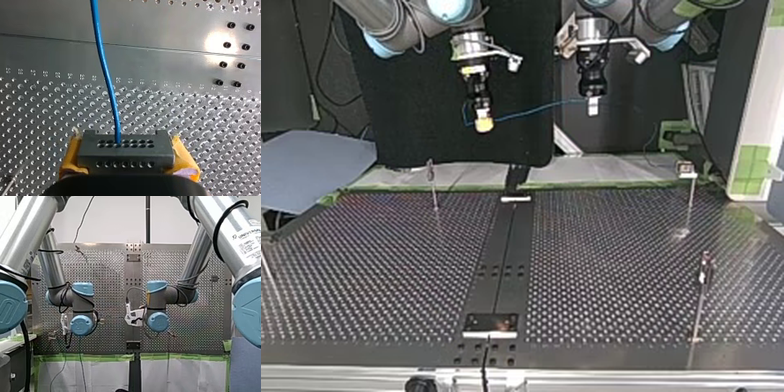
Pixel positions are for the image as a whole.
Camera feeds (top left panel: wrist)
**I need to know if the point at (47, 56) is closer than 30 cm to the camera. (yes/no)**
No.

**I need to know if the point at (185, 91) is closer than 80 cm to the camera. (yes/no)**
Yes.

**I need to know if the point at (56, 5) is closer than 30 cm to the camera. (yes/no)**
No.

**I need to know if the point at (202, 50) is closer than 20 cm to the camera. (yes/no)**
No.

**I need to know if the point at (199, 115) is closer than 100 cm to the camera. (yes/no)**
Yes.

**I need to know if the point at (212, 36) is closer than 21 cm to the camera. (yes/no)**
No.

